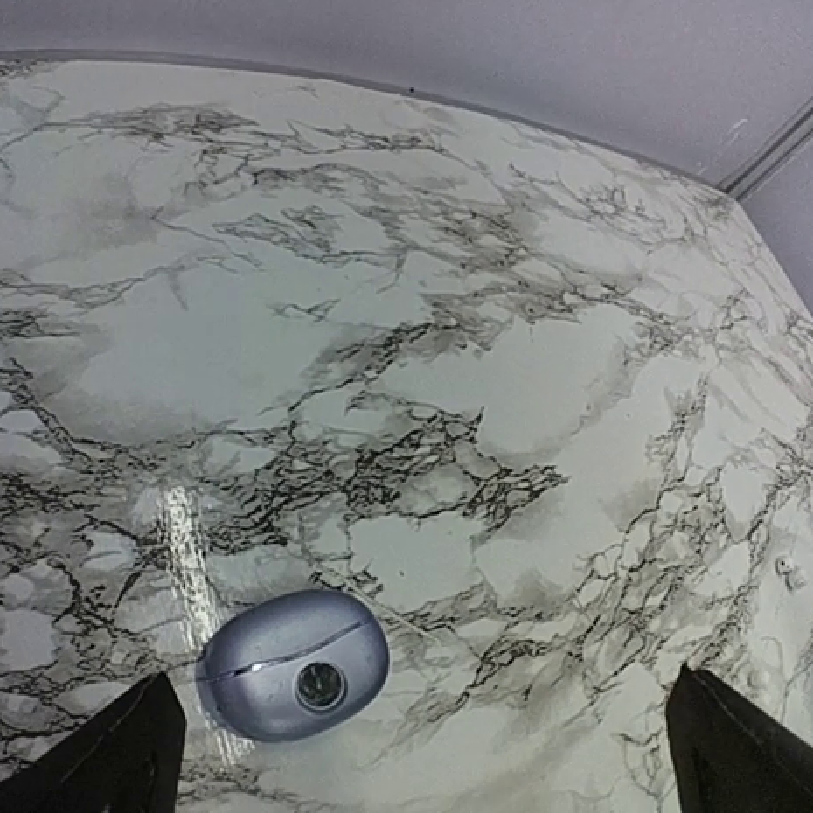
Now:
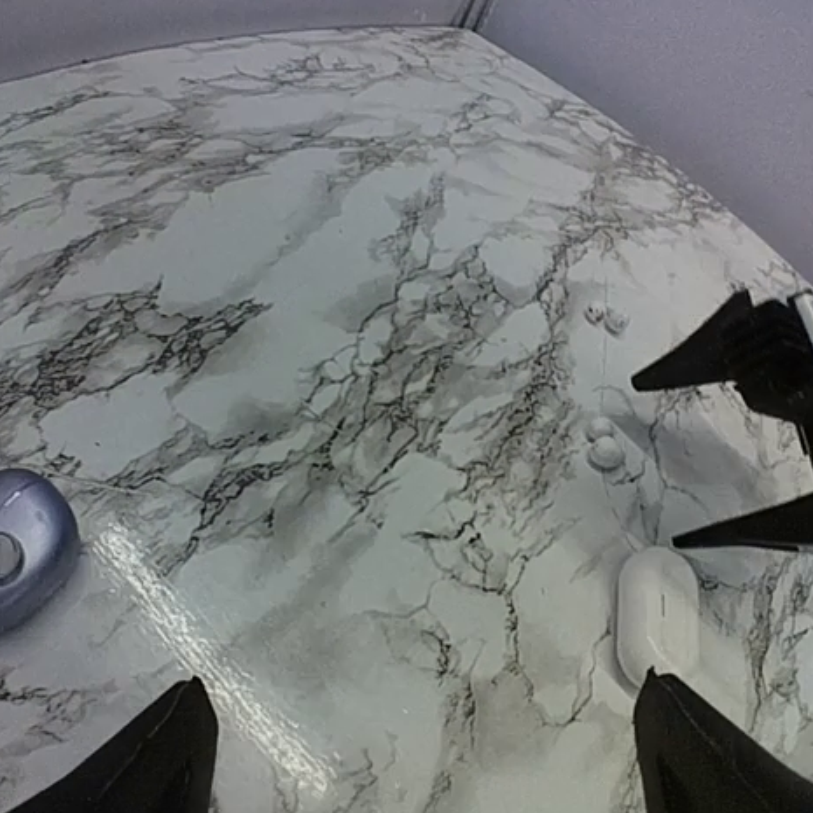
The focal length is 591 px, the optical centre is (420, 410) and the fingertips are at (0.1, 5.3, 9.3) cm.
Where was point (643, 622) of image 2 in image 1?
out of view
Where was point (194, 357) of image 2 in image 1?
[500, 512]
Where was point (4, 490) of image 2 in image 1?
[337, 621]
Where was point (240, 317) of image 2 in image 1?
[542, 482]
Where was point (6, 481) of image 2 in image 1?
[336, 607]
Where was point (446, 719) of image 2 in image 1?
out of view
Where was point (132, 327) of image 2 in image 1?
[450, 456]
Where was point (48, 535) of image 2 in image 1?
[370, 680]
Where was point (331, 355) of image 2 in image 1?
[603, 550]
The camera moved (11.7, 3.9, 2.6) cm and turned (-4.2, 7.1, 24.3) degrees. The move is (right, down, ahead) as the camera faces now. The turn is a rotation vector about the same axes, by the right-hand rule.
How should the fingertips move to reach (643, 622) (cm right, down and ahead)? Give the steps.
In image 1: out of view, so can't triangulate
Depth by eye ≈ 22.2 cm
Right of the camera ≈ 9.3 cm
Down from the camera ≈ 8.8 cm
Offset = (right, down, depth) - fingertips = (9.3, 8.8, 22.2) - (0.1, 5.3, 9.3) = (9.2, 3.5, 12.9) cm
Would the fingertips close on that exact spot? no
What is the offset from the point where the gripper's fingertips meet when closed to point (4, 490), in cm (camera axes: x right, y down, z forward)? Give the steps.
In image 1: (337, 621)
Lens distortion: too large to triangulate
Depth by eye ≈ 16.2 cm
Right of the camera ≈ -13.8 cm
Down from the camera ≈ 2.7 cm
Offset = (right, down, depth) - fingertips = (-13.8, 2.7, 16.2) - (0.1, 5.3, 9.3) = (-13.9, -2.6, 6.9) cm
Would the fingertips close on that exact spot? no
